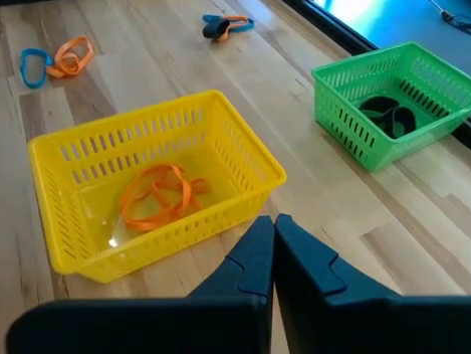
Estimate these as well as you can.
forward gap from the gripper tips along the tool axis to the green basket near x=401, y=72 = 30.7cm
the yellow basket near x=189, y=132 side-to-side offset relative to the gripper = Left: 6.1cm
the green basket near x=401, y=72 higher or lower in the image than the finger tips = Higher
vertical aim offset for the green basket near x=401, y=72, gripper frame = Up: 3.1cm
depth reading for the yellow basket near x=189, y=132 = 29.1cm
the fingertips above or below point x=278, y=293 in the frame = Above
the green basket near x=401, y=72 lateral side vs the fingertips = Right
